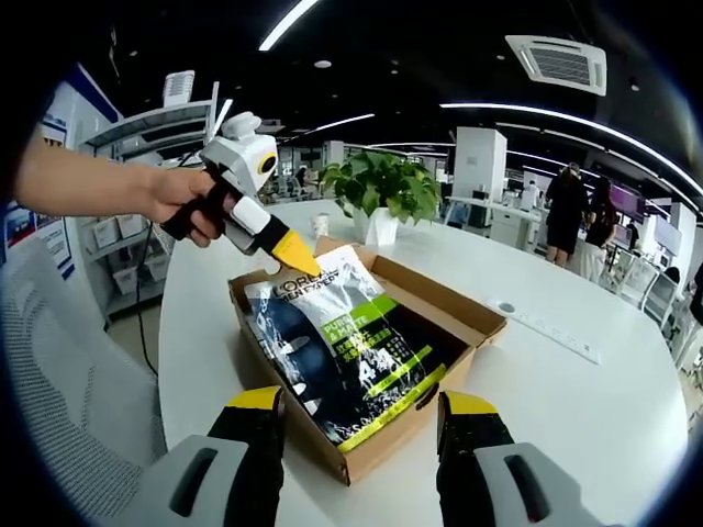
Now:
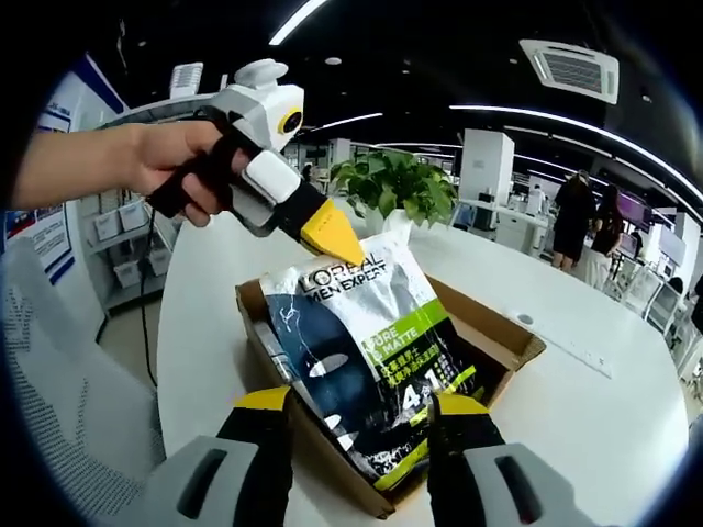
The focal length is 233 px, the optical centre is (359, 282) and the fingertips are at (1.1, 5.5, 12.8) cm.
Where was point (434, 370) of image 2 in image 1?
[387, 349]
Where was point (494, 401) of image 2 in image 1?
[450, 372]
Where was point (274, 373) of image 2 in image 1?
[261, 356]
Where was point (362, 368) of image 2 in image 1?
[322, 346]
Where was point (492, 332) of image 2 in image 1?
[466, 317]
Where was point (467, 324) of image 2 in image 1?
[442, 311]
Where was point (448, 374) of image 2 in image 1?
[403, 353]
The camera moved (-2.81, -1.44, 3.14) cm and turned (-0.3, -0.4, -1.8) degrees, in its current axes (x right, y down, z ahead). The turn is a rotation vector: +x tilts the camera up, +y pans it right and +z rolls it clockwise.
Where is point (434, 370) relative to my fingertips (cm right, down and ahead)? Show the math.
Match in image 1: (387, 349)
Lens distortion: too large to triangulate
Depth by eye ≈ 14.5 cm
Right of the camera ≈ 5.1 cm
Down from the camera ≈ 6.0 cm
From the fingertips = (right, down, depth) − fingertips = (5.1, 6.0, 14.5) − (1.1, 5.5, 12.8) = (4.0, 0.5, 1.7) cm
Between the fingers? no
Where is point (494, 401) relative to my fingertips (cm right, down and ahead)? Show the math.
Match in image 1: (450, 372)
Lens distortion: too large to triangulate
Depth by eye ≈ 13.3 cm
Right of the camera ≈ 9.9 cm
Down from the camera ≈ 8.7 cm
From the fingertips = (right, down, depth) − fingertips = (9.9, 8.7, 13.3) − (1.1, 5.5, 12.8) = (8.8, 3.2, 0.5) cm
Between the fingers? no
